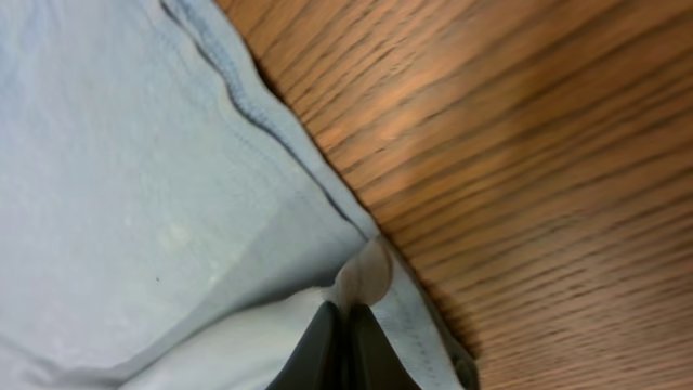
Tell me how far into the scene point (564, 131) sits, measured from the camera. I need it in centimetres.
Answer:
Depth: 11cm.
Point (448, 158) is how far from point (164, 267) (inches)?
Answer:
Straight line: 6in.
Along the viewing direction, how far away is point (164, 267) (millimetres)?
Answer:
Approximately 187mm.
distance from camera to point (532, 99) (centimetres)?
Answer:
Somewhere near 11cm.
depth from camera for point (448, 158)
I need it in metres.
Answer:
0.12m from the camera.
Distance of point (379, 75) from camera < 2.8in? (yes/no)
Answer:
No.
